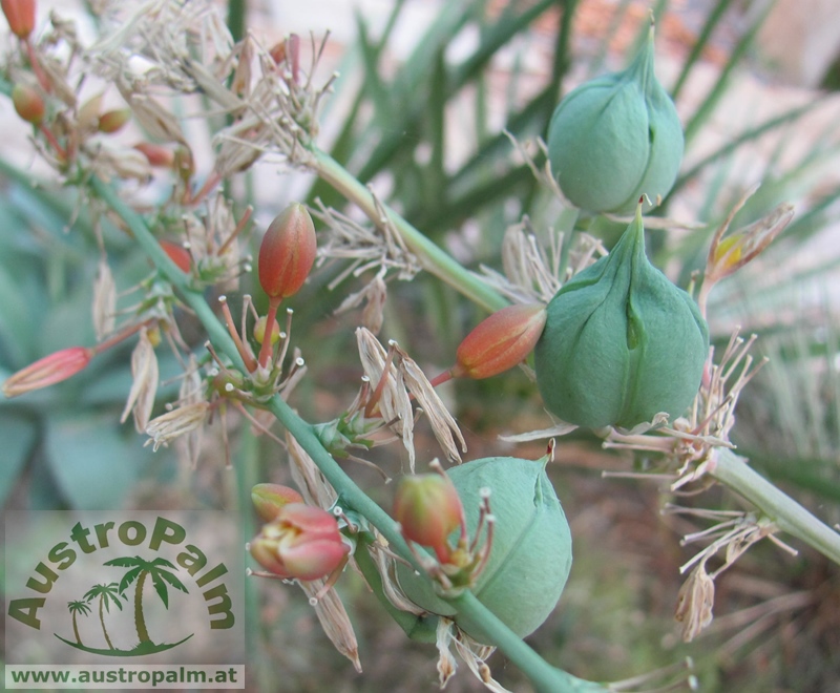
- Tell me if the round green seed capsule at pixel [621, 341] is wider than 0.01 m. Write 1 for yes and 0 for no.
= 1
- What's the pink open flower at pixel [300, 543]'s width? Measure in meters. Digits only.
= 0.012
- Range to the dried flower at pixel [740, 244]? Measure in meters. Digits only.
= 0.170
